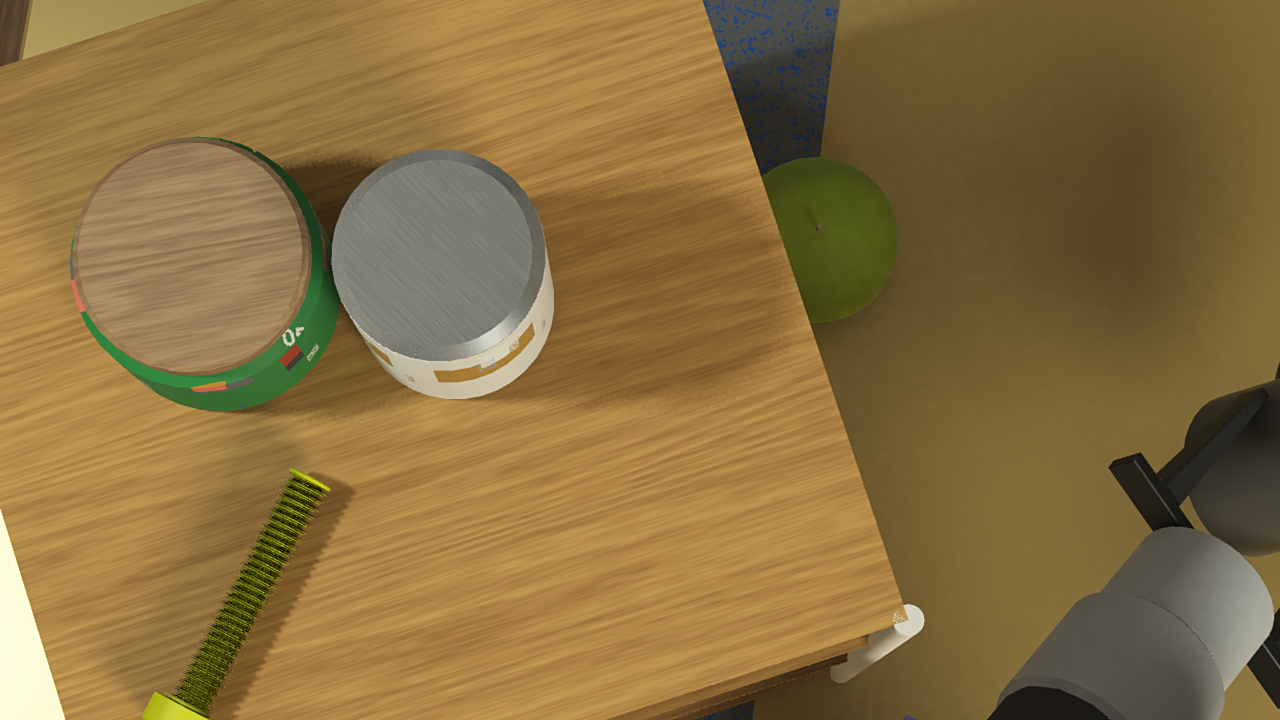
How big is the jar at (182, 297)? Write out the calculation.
Physical size ~ 8.0 cm
Edge pixels: (118, 362), (296, 183)
Size in the image = sqrt((296 - 118)**2 + (362 - 183)**2) = 252 px
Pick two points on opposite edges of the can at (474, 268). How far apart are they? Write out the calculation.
Physical size ~ 6.5 cm
Edge pixels: (339, 293), (547, 255)
Size in the image = sqrt((547 - 339)**2 + (293 - 255)**2) = 211 px
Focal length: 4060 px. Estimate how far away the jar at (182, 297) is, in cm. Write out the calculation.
Distance from the camera = focal length * physical size / size in the image = 4060 * 8.0 / 252 = 128.9 cm
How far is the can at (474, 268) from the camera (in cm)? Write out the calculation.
Distance from the camera = focal length * physical size / size in the image = 4060 * 6.5 / 211 = 125.1 cm
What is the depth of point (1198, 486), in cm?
171.2
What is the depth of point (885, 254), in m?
1.804
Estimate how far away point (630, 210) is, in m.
1.371
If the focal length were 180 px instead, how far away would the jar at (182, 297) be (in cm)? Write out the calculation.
Distance from the camera = focal length * physical size / size in the image = 180 * 8.0 / 252 = 5.7 cm
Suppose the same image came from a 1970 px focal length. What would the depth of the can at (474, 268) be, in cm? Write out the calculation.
Distance from the camera = focal length * physical size / size in the image = 1970 * 6.5 / 211 = 60.7 cm
